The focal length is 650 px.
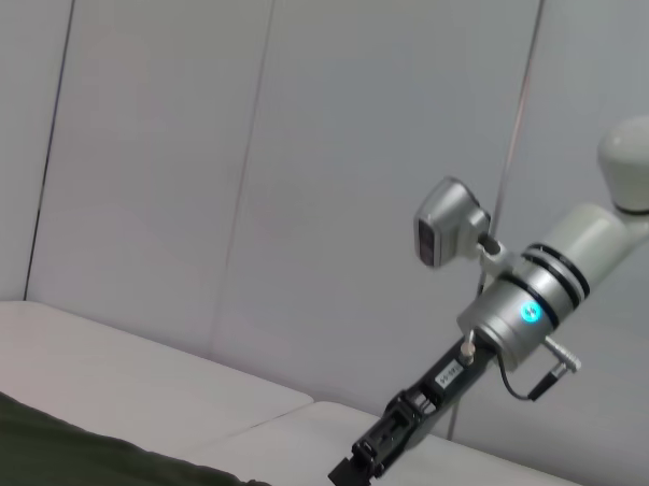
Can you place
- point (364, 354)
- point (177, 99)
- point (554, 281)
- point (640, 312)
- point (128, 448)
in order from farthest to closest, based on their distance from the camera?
point (177, 99)
point (364, 354)
point (640, 312)
point (128, 448)
point (554, 281)

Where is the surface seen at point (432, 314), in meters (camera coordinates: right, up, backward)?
(0.135, -0.090, -0.826)

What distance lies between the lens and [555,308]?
49.1 centimetres

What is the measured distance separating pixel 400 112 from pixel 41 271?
0.671 m

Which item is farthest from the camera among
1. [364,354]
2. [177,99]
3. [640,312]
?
[177,99]

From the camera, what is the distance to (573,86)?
2.505 feet

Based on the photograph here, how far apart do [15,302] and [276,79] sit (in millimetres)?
578

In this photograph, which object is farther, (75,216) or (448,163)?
(75,216)

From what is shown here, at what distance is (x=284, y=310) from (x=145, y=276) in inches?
9.97

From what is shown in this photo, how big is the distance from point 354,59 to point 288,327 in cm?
37.7

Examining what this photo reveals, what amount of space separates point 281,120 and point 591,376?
520mm

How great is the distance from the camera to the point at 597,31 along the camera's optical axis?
75.5cm

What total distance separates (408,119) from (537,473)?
453mm

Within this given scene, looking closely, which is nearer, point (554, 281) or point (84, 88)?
point (554, 281)

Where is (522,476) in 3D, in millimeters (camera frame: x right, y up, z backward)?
(218, -259, -729)

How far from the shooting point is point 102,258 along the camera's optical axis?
106.4 centimetres

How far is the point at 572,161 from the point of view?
2.492 ft

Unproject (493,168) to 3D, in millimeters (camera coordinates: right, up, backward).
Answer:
(204, 90, -798)

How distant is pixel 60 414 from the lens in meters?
0.655

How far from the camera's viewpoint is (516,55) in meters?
0.793

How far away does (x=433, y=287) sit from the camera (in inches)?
32.53

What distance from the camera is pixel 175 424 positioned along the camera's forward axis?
68.8 cm

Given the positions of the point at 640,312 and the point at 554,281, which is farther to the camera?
the point at 640,312
